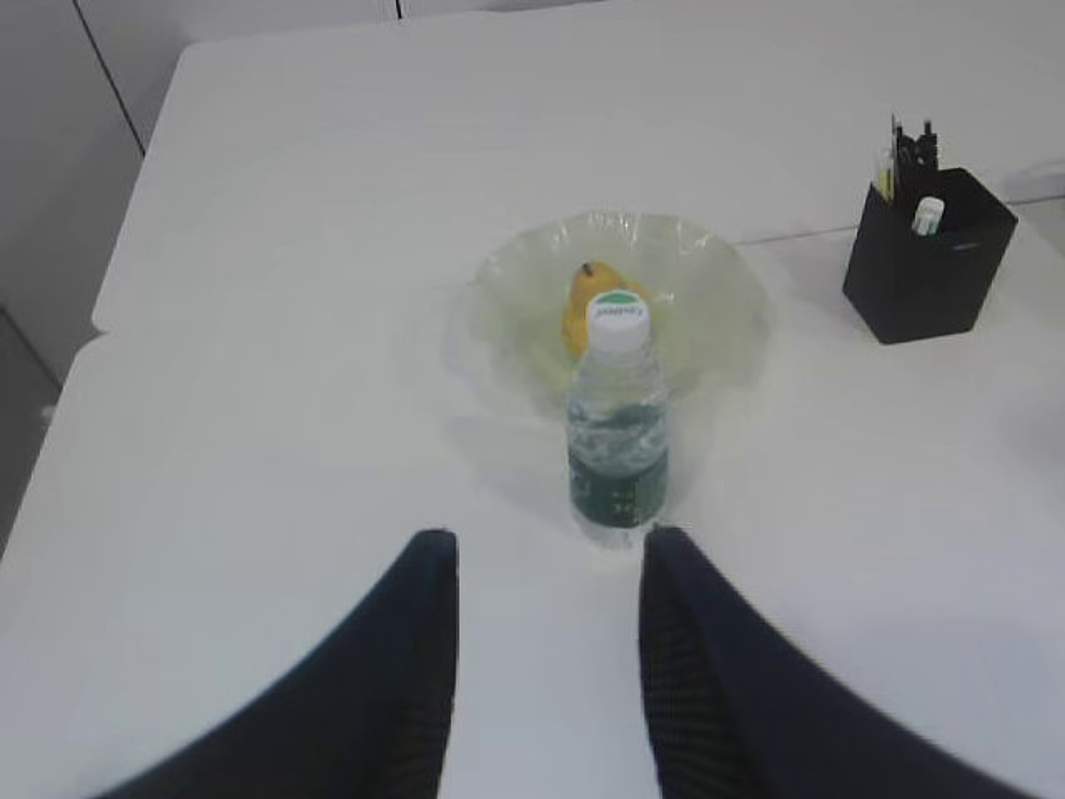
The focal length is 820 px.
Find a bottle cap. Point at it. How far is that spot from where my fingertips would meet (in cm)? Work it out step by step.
Where the fingertips would meet: pixel (549, 588), depth ≈ 12.0 cm
Bottle cap: pixel (619, 317), depth ≈ 39.8 cm
Forward = object depth − fingertip depth = 39.8 − 12.0 = 27.8 cm
Right of the fingertips ≈ 4.0 cm
Down from the fingertips ≈ -5.9 cm
Total distance = √(forward² + right² + down²) = √(27.8² + 4.0² + (-5.9)²) = 28.7 cm
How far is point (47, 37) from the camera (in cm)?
108.5
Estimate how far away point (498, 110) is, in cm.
93.0
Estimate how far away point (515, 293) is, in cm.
64.9
